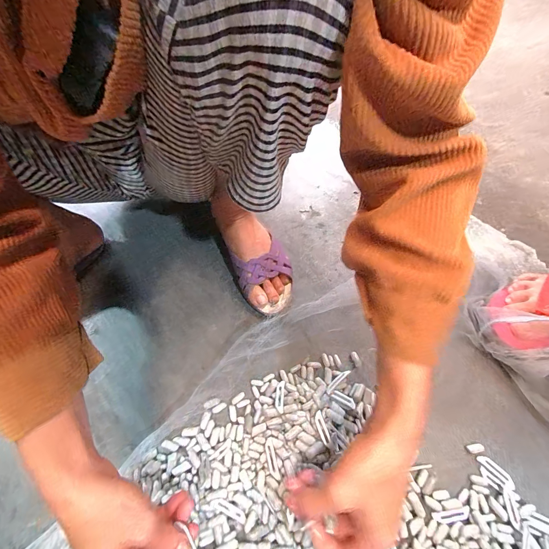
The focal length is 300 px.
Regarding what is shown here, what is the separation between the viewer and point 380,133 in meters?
0.193

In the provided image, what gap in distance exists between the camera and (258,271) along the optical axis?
0.440 metres

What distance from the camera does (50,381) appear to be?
23.3 cm

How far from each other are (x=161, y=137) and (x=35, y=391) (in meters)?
0.238

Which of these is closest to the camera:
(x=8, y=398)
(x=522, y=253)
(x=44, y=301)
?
(x=8, y=398)

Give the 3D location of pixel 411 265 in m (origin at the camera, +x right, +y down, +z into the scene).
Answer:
(0.103, -0.007, 0.226)

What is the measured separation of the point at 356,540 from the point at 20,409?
0.885 ft

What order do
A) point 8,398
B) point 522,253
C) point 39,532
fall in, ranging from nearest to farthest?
point 8,398 → point 39,532 → point 522,253

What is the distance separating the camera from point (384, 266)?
0.239 metres

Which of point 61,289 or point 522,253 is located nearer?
point 61,289

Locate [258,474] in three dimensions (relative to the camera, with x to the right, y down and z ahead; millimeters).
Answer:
(-17, 219, 330)

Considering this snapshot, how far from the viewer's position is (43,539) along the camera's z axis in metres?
0.296

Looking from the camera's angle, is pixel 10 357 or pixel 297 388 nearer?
pixel 10 357

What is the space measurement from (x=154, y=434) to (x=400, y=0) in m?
0.410

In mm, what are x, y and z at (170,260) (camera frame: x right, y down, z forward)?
(-170, -23, 497)

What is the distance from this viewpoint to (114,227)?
52.8 centimetres

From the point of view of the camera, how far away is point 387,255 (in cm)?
23.8

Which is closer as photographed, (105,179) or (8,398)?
(8,398)

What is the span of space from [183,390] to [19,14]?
0.368 meters

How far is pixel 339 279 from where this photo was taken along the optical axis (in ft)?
1.521

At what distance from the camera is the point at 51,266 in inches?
10.18

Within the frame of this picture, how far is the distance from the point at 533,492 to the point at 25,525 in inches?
21.28

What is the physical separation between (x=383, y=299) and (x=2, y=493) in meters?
0.453
